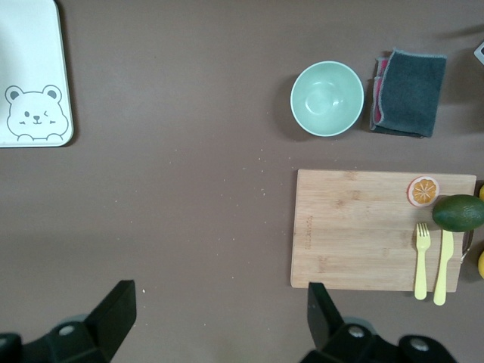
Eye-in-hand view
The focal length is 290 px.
Question: Depth estimate for the wooden cutting board, please. In inches, please. No need to be exact. Tell me briefly.
Answer: 22 in, roughly.

Question: What's the blue bowl's width? In inches, please. No need to be exact. Tell me briefly.
Answer: Approximately 5 in.

Question: In this picture, how far from the camera is the blue bowl? In inches, please. No need to be exact. Tell me briefly.
Answer: About 20 in.

